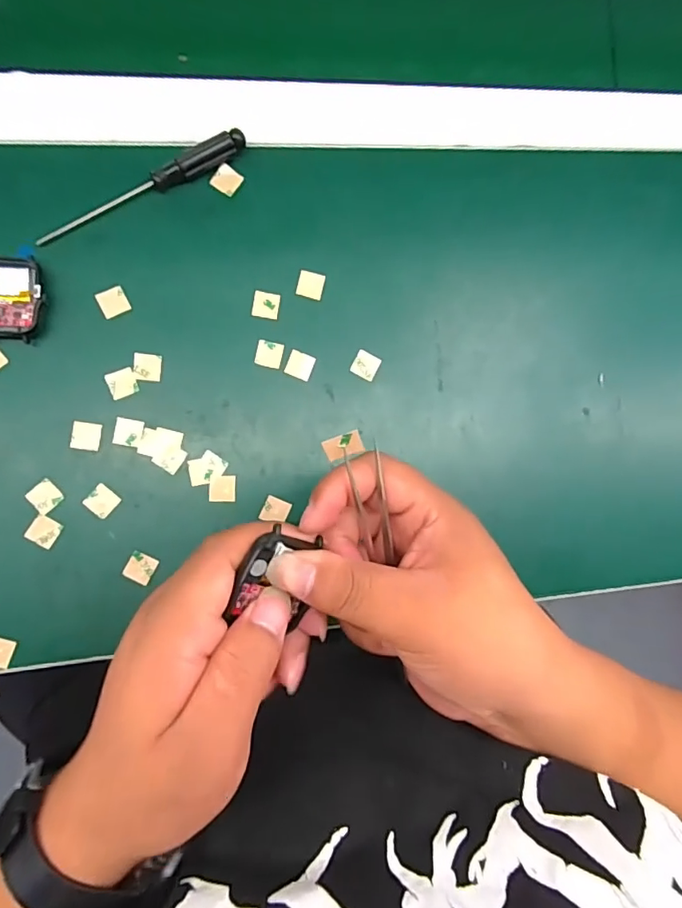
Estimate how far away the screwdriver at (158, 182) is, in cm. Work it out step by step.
Edges: (35, 244), (244, 138)
Physical size across the line of sight ~ 13.6 cm
Size in pixels = sqrt((244 - 35)**2 + (244 - 138)**2) = 234 px
Focal length ~ 510 px
Distance from the camera = focal length * physical size / size in pixels = 510 * 13.6 / 234 = 29.6 cm
